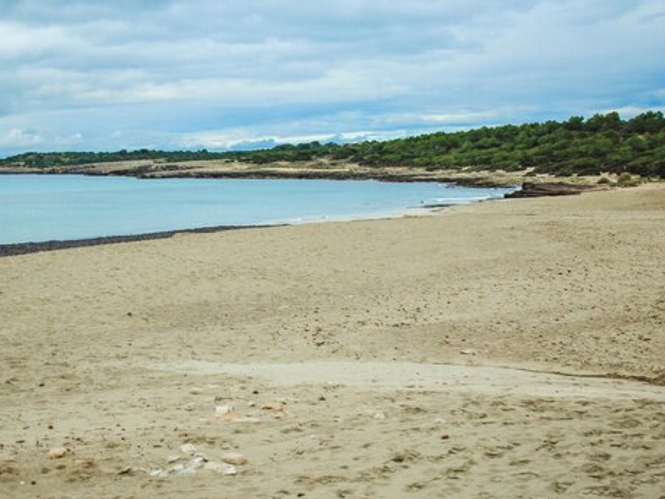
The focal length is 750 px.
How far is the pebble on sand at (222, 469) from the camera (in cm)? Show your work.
Edge pixels: (204, 464), (237, 472)
True size: about 28.2 cm
Size in pixels = sqrt((237 - 204)^2 + (472 - 464)^2) = 34 px
Distance = focal length * true size / size in pixels = 750 * 28.2 / 34 = 622.1 cm
